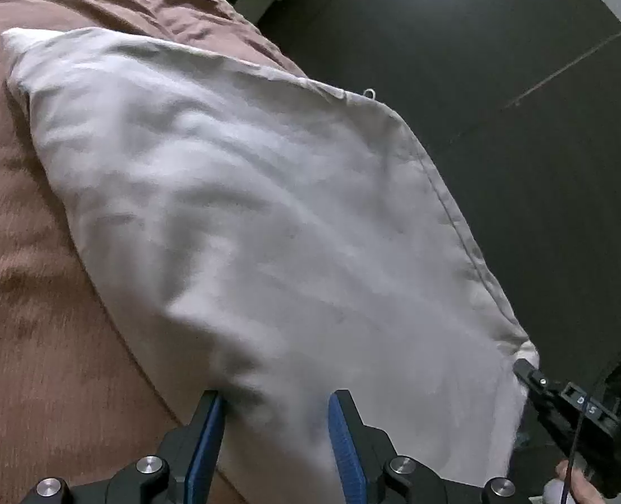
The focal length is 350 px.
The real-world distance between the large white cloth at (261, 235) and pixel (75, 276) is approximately 7.8 centimeters.
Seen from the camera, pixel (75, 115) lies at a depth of 12.0 centimeters.
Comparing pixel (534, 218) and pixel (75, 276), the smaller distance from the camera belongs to pixel (75, 276).
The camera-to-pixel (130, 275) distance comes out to 11.0 centimeters.
